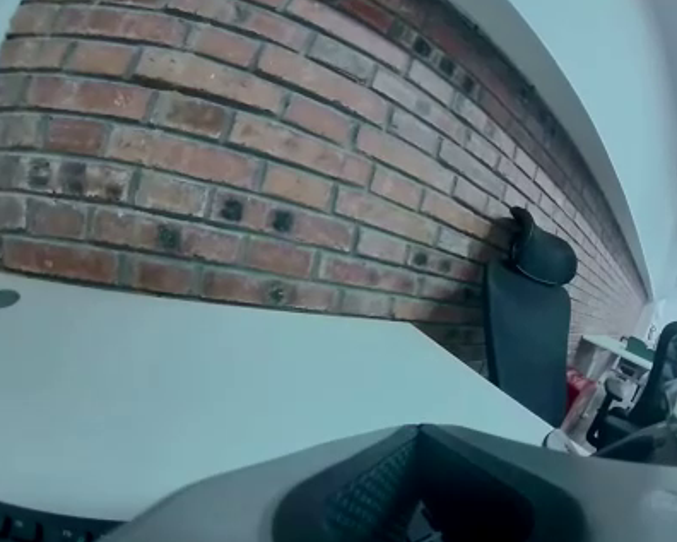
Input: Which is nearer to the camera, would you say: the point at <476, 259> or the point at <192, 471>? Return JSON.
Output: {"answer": "point at <192, 471>"}
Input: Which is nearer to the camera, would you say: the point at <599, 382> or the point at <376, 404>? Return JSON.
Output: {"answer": "point at <376, 404>"}
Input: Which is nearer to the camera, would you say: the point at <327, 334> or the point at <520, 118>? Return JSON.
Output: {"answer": "point at <327, 334>"}
